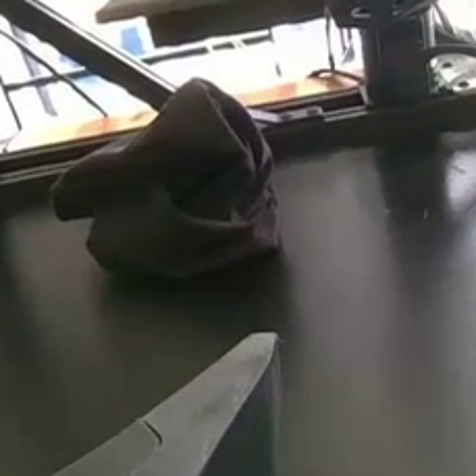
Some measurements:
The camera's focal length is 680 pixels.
How wide is the black towel near (175, 181), so I know how far to open the claw in millimetres? No need to be exact. Use a full sentence.

The span of the black towel near (175, 181) from edge to edge is 117 mm.

Need depth of the black towel near (175, 181) from the camera. (in millimetres) No need to be exact. Use a full sentence.

The image puts the black towel near (175, 181) at a depth of 357 mm.

